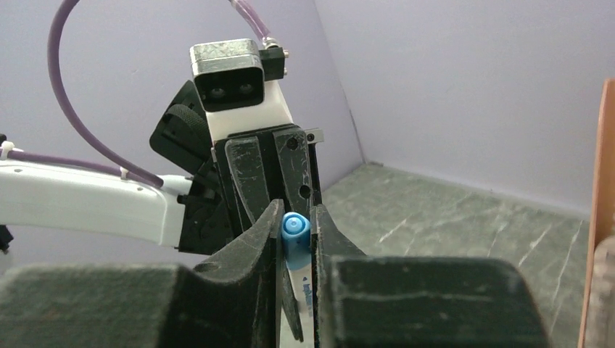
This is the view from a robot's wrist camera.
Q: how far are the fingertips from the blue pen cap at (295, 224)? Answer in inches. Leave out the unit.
1.2

